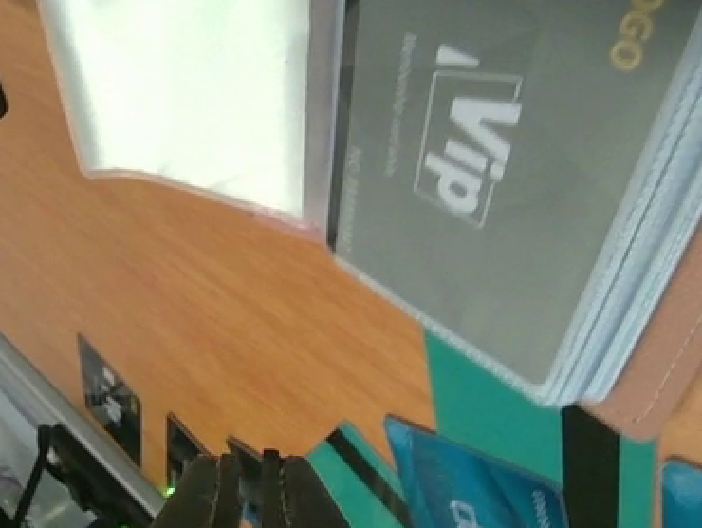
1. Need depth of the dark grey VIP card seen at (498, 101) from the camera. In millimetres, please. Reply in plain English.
From where the picture was taken, the dark grey VIP card seen at (498, 101) is about 123 millimetres away.
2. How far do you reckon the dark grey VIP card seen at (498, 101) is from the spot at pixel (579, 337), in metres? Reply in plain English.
The distance separating the dark grey VIP card seen at (498, 101) and the spot at pixel (579, 337) is roughly 0.044 metres.
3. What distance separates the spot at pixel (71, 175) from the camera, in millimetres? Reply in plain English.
The spot at pixel (71, 175) is at a depth of 282 millimetres.
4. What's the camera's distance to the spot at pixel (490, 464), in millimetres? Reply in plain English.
The depth of the spot at pixel (490, 464) is 194 millimetres.
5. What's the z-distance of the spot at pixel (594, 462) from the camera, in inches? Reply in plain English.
The spot at pixel (594, 462) sits 6.6 inches from the camera.
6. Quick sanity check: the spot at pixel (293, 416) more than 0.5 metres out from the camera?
no
